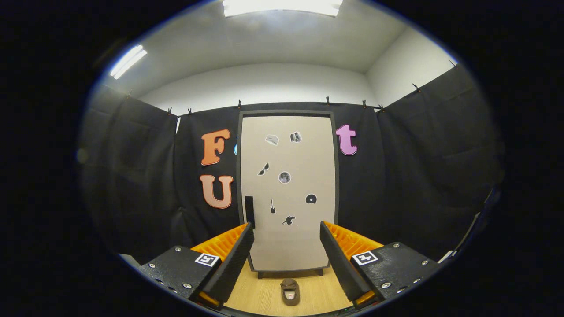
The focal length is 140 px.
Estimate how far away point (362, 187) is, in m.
1.088
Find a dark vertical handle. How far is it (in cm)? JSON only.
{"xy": [249, 211], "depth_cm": 45.6}
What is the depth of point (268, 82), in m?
1.680
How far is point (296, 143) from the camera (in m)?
0.503
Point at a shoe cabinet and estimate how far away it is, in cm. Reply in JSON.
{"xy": [288, 193], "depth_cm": 48.4}
